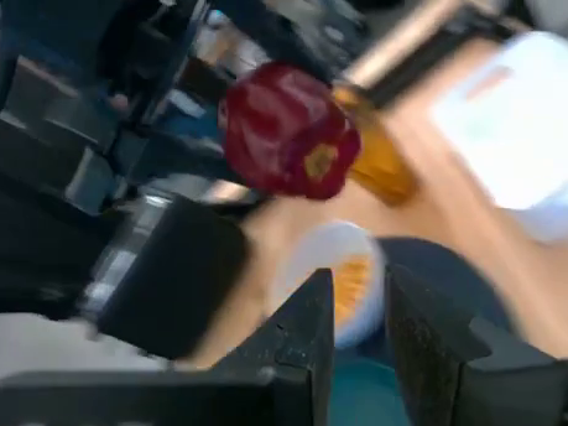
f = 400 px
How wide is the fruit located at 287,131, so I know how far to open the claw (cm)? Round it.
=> approx. 7 cm
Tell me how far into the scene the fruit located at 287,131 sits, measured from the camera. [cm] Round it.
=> approx. 19 cm
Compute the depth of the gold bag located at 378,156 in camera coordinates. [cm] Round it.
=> approx. 47 cm
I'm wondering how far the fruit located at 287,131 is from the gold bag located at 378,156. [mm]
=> approx. 298 mm
